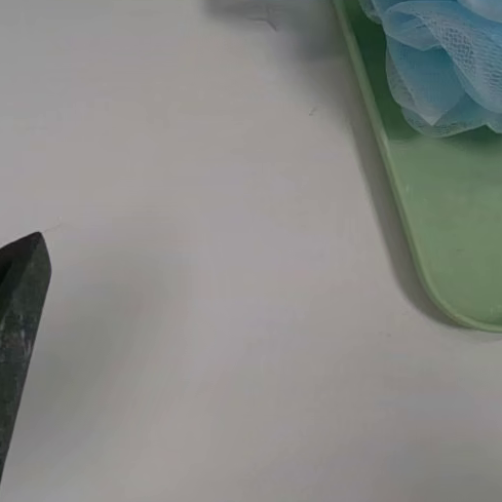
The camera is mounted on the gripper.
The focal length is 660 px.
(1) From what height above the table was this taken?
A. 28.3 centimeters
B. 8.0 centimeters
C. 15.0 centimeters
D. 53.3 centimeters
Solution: A. 28.3 centimeters
